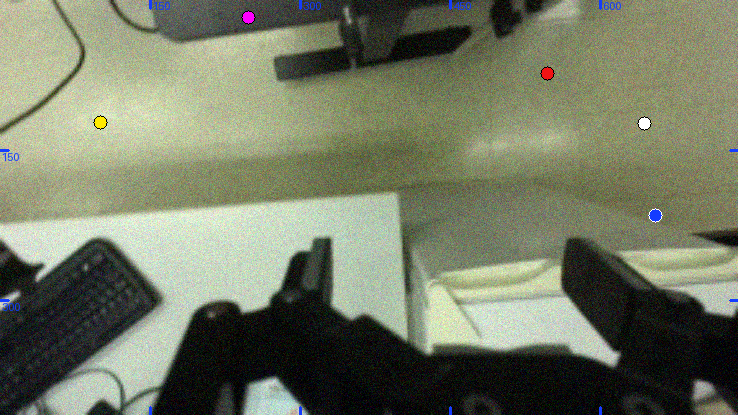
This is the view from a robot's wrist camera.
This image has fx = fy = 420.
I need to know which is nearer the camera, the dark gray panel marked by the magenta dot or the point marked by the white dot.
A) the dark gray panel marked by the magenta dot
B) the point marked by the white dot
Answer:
A) the dark gray panel marked by the magenta dot
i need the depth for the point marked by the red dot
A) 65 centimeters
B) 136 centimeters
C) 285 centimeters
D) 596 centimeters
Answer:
B) 136 centimeters
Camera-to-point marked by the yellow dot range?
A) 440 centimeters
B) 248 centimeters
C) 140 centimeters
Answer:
C) 140 centimeters
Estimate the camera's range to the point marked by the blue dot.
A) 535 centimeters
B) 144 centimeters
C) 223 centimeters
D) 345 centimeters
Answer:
B) 144 centimeters
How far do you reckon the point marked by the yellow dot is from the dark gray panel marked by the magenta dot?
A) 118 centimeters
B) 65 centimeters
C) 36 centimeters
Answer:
A) 118 centimeters
